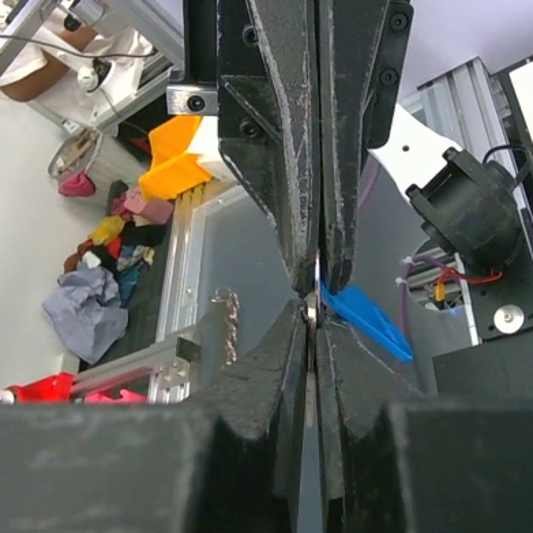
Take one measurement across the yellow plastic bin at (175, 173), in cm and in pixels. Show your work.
Physical span ~ 13.9 cm
Opposite edges: (165, 122), (178, 195)
Span in pixels = sqrt((178 - 165)**2 + (195 - 122)**2) = 74 px
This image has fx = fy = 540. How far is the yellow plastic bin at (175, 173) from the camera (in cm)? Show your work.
Distance from the camera = focal length * physical span / span in pixels = 540 * 13.9 / 74 = 101.4 cm
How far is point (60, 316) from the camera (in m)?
2.334
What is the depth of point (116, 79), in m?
1.324
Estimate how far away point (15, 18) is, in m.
0.739
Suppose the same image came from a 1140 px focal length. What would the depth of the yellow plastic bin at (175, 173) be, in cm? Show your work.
Distance from the camera = focal length * physical span / span in pixels = 1140 * 13.9 / 74 = 214.1 cm
